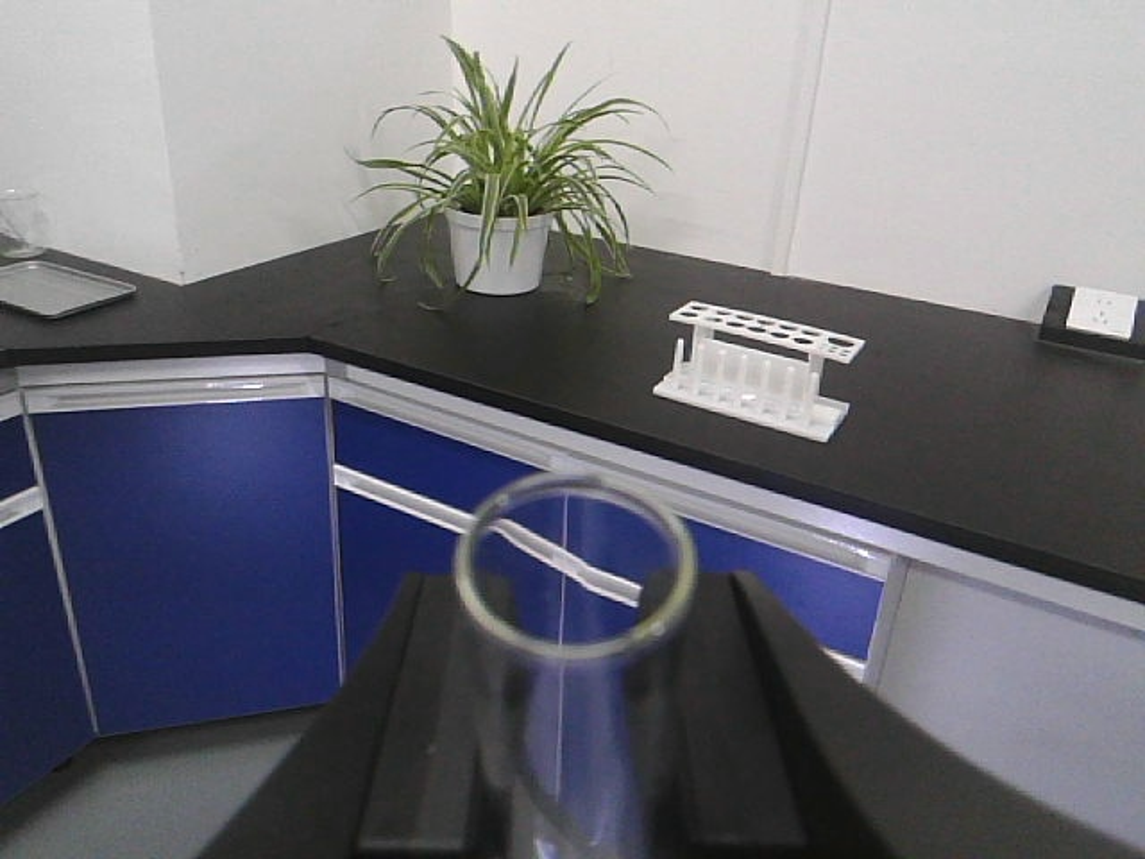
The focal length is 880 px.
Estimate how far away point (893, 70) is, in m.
1.41
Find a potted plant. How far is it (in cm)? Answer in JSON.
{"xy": [510, 174], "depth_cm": 128.1}
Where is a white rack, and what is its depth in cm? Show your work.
Location: (745, 383)
Opposite edges: (745, 419), (770, 318)
Apparent size = √((770 − 745)² + (419 − 318)²) = 104 px
True size ≈ 12.5 cm
Depth = focal length × true size / apparent size = 880 × 12.5 / 104 = 105.8 cm
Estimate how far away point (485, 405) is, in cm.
109.4
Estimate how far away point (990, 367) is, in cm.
123.8
